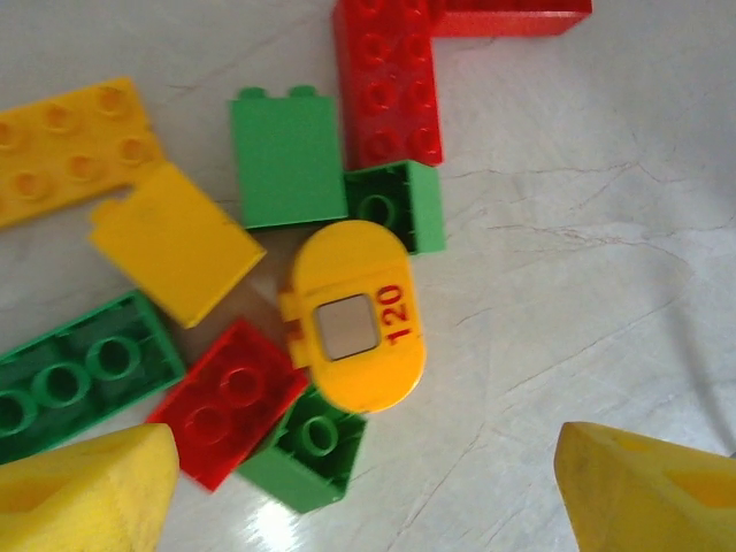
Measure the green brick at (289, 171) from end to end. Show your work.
Actual size ≈ 3.8 cm
Edges: (281, 98), (295, 223)
Size in pixels = √((295 - 281)² + (223 - 98)²) = 126 px
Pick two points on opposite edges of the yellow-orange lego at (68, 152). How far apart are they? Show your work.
Actual size ≈ 3.1 cm
Edges: (51, 98), (84, 199)
Size in pixels = √((84 - 51)² + (199 - 98)²) = 106 px
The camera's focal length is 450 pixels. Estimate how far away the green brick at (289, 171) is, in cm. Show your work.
Distance from the camera = focal length · actual size / size in pixels = 450 · 3.8 / 126 = 13.6 cm
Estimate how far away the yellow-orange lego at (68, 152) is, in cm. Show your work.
Distance from the camera = focal length · actual size / size in pixels = 450 · 3.1 / 106 = 13.2 cm
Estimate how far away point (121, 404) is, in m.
0.14
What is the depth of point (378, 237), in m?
0.15
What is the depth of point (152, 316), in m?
0.14
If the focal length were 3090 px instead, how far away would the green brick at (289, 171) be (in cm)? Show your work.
Distance from the camera = focal length · actual size / size in pixels = 3090 · 3.8 / 126 = 93.2 cm
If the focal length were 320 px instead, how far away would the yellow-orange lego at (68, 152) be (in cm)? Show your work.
Distance from the camera = focal length · actual size / size in pixels = 320 · 3.1 / 106 = 9.4 cm
